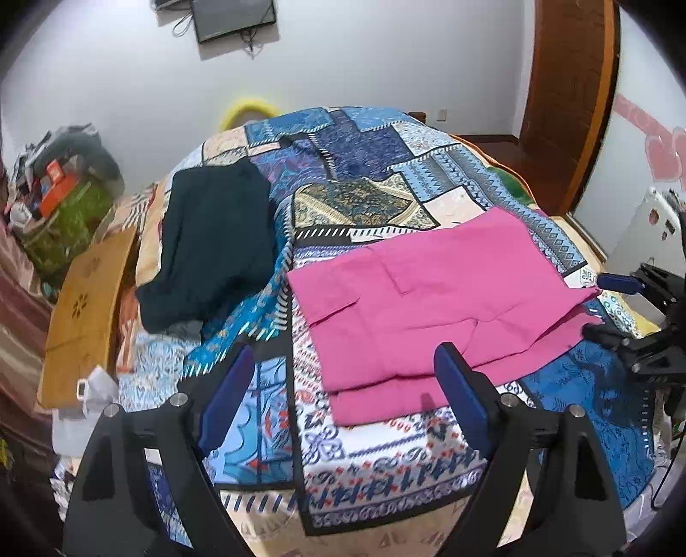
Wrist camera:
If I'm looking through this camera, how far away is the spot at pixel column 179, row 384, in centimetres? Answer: About 28.0 centimetres from the camera.
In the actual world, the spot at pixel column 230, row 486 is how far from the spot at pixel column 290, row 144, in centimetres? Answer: My estimate is 71.3 centimetres.
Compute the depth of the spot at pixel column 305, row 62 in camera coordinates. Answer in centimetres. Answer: That's 107.5 centimetres.
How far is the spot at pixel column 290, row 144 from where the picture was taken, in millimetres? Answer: Looks like 633 millimetres.
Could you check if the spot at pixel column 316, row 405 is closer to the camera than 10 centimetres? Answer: Nope
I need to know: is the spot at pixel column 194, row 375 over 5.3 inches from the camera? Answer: Yep
